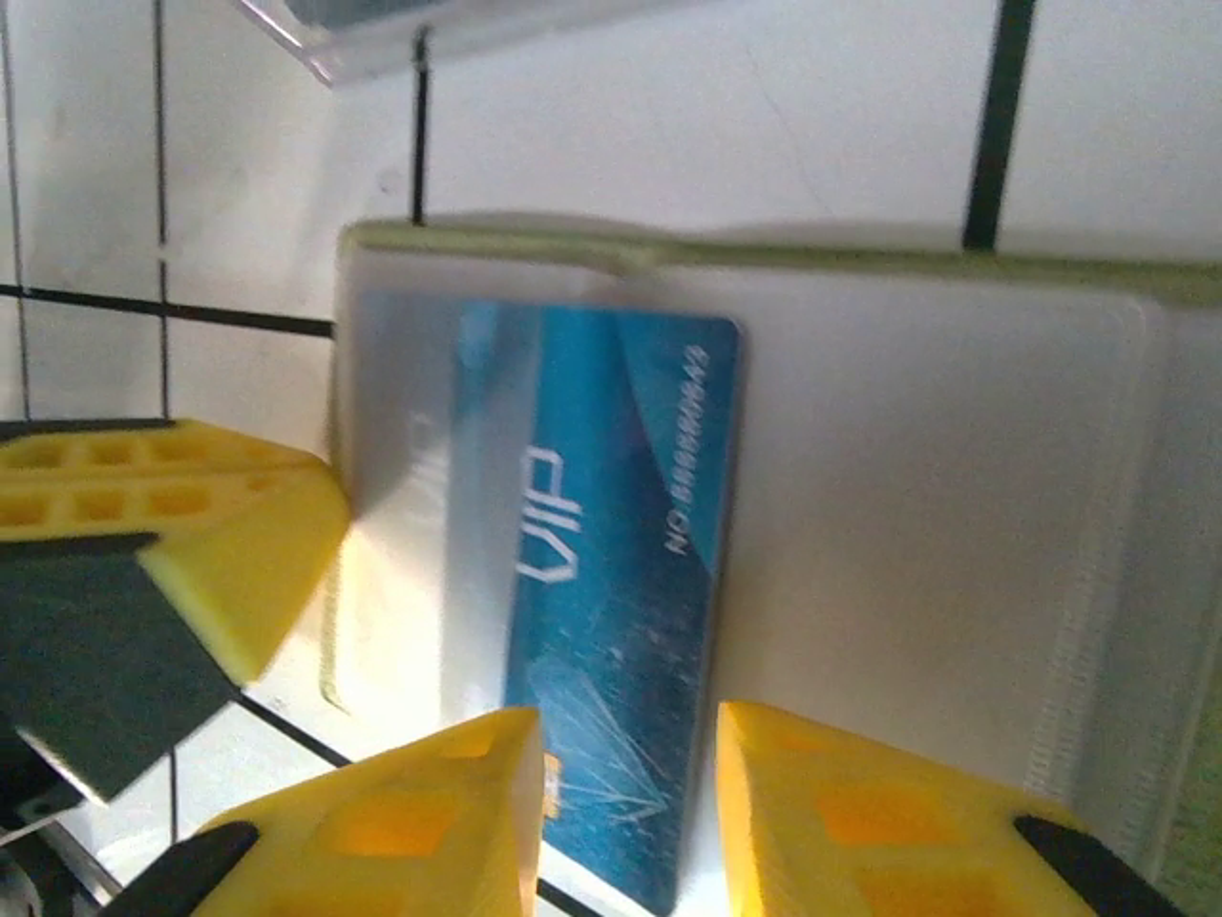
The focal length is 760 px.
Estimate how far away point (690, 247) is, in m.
0.111
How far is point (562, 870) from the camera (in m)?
0.137
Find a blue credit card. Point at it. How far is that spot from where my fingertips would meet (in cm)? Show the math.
Where the fingertips would meet: at (627, 745), depth ≈ 9.3 cm
Blue credit card: at (608, 402), depth ≈ 10.6 cm
Ahead = object depth − fingertip depth = 10.6 − 9.3 = 1.3 cm
Right of the fingertips ≈ -0.2 cm
Down from the fingertips ≈ -4.3 cm
Total distance = √(ahead² + right² + down²) = √(1.3² + (-0.2)² + (-4.3)²) = 4.5 cm
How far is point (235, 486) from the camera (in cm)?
13.9
